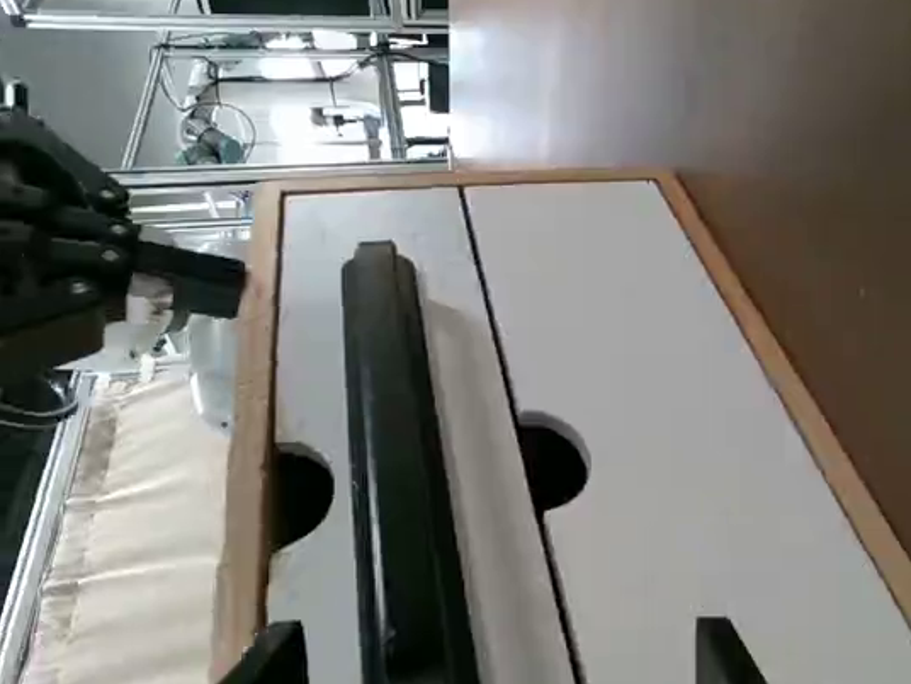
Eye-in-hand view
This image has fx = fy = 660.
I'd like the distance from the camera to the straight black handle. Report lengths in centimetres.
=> Its depth is about 14.7 centimetres.
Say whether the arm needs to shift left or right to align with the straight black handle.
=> It's left for the straight black handle.
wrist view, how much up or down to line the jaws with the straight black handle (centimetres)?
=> About 1.0 centimetres down.
